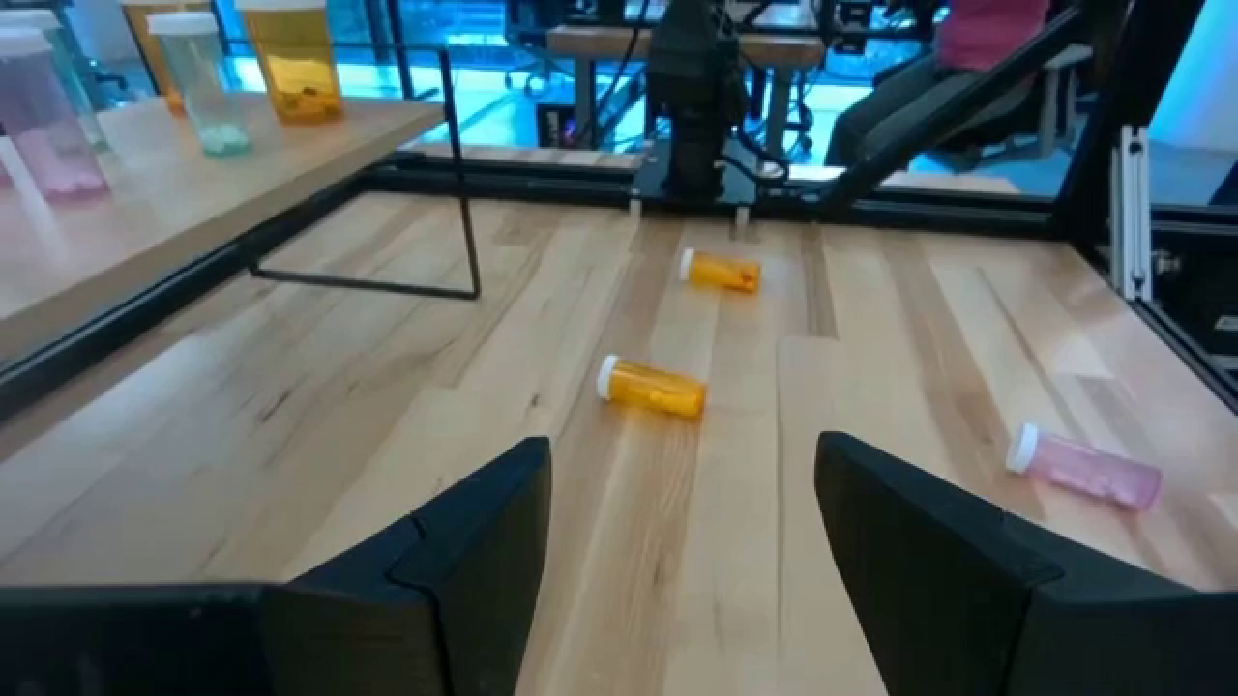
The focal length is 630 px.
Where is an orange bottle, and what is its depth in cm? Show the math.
Pixel: (291, 55)
Edge pixels: (261, 64), (331, 51)
Size in pixels = √((331 − 261)² + (64 − 51)²) = 71 px
Real size ≈ 3.8 cm
Distance from the camera = focal length × real size ÷ size in pixels = 630 × 3.8 ÷ 71 = 33.7 cm
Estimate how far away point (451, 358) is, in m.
0.422
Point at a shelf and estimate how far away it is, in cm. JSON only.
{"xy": [213, 203], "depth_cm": 25.8}
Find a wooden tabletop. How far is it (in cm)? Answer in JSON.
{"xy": [349, 418], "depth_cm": 37.1}
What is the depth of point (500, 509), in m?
0.077
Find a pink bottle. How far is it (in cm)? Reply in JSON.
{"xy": [47, 116], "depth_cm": 24.6}
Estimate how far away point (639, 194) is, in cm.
62.6
